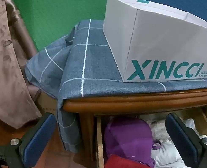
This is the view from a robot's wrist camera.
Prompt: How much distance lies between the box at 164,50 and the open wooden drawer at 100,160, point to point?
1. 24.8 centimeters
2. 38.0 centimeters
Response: 1

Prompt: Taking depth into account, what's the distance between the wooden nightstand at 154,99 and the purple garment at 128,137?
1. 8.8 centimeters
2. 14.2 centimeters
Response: 2

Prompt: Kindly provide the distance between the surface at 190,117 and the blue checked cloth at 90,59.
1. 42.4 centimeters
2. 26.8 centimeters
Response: 1

